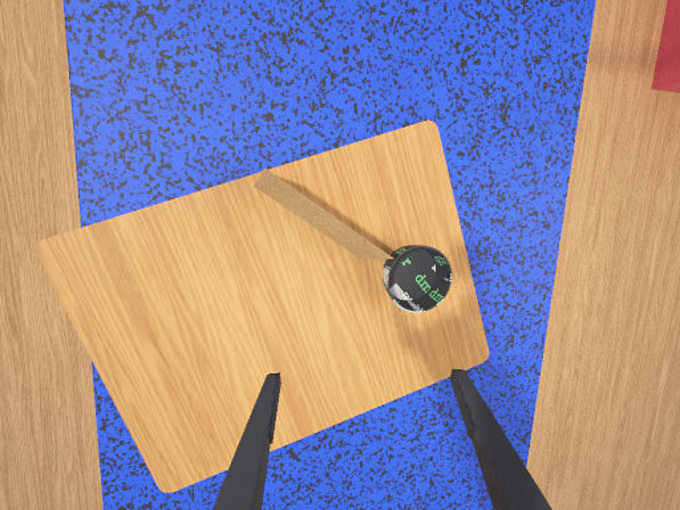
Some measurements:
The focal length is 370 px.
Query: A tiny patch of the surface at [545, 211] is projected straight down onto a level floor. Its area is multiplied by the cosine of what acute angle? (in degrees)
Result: around 0°
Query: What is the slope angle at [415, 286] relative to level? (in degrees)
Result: around 0°
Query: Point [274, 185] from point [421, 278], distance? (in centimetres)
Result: around 19.3 cm
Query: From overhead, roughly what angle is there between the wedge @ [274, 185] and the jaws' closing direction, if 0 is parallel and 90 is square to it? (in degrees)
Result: around 36°
